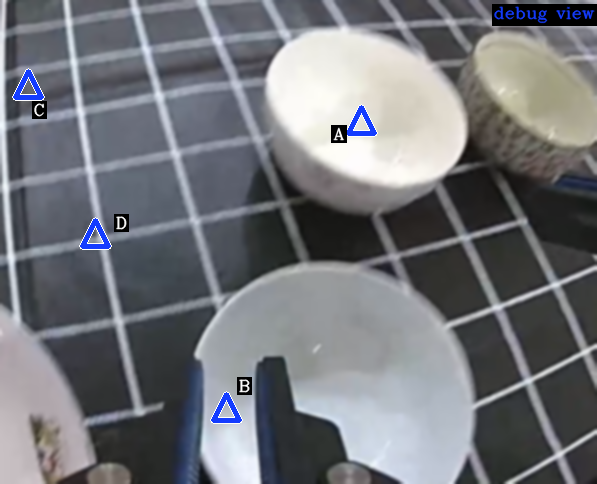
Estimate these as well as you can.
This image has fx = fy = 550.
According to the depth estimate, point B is 217 millimetres from the camera.
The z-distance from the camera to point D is 265 millimetres.
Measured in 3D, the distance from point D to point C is 123 millimetres.
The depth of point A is 320 millimetres.
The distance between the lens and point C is 304 millimetres.
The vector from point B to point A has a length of 187 millimetres.
